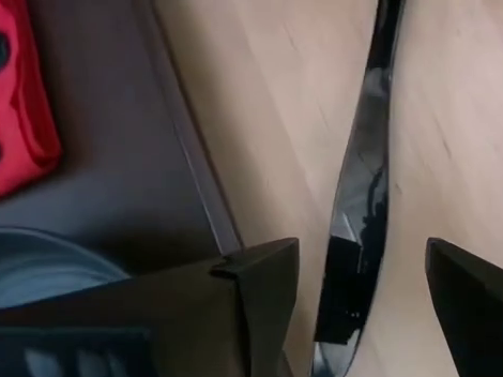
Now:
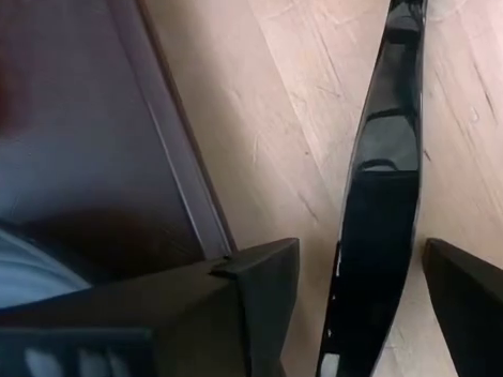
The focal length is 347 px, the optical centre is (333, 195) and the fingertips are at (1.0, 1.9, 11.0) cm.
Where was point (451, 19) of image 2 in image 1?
[414, 84]
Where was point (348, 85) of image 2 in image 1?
[335, 135]
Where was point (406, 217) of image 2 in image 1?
[378, 236]
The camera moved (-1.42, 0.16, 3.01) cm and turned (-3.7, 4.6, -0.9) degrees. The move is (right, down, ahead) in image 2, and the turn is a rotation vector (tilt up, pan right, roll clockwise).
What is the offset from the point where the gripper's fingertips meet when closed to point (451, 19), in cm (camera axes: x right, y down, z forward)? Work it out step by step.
Match in image 1: (414, 84)
Lens distortion: small
Without the rotation = (414, 84) rotated by (3.7, -4.6, 0.9) degrees = (389, 62)
Shift in x = 389 - 451 = -62 px
Pixels from centre = 389 - 333 = 56 px
Depth = (focal length * move right - pixels from centre * move ahead) / shift = (347 * (-1.42) - 56 * 3.01) / (-62) = (-492.74 - 168.56) / (-62) = -661.3 / (-62) = 10.7 cm
Right of the camera = (x - centre x) * depth / focal length = (451 - 333) * 10.7 / 347 = 3.6 cm
Down from the camera = (y - centre y) * depth / focal length = (19 - 195) * 10.7 / 347 = -5.4 cm
Offset = (right, down, depth) - fingertips = (3.6, -5.4, 10.7) - (1.0, 1.9, 11.0) = (2.6, -7.3, -0.3) cm
Between the fingers? no
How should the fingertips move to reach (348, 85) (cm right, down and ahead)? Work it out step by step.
Match in image 1: (335, 135)
Lens distortion: small
Without the rotation = (335, 135) rotated by (3.7, -4.6, 0.9) degrees = (308, 111)
Shift in x = 308 - 348 = -40 px
Pixels from centre = 308 - 333 = -25 px
Depth = (focal length * move right - pixels from centre * move ahead) / shift = (347 * (-1.42) - (-25) * 3.01) / (-40) = (-492.74 - (-75.25)) / (-40) = -417.49 / (-40) = 10.4 cm
Right of the camera = (x - centre x) * depth / focal length = (348 - 333) * 10.4 / 347 = 0.4 cm
Down from the camera = (y - centre y) * depth / focal length = (85 - 195) * 10.4 / 347 = -3.3 cm
Offset = (right, down, depth) - fingertips = (0.4, -3.3, 10.4) - (1.0, 1.9, 11.0) = (-0.6, -5.2, -0.6) cm
Between the fingers? no
